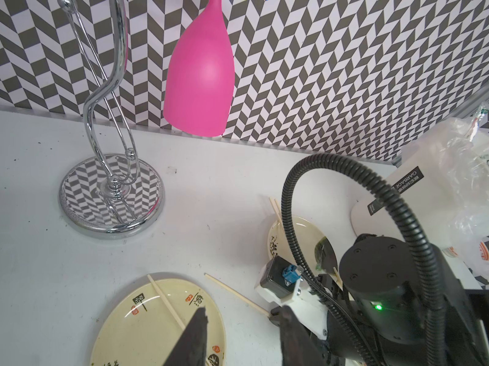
How far do the fingertips need to slide left or right to match up with the pale chopstick at (x=261, y=310)? Right by 4.4 cm.
How far forward along the gripper's pointing direction does the pale chopstick at (x=261, y=310) sit relative to the gripper's fingertips? 15.5 cm.
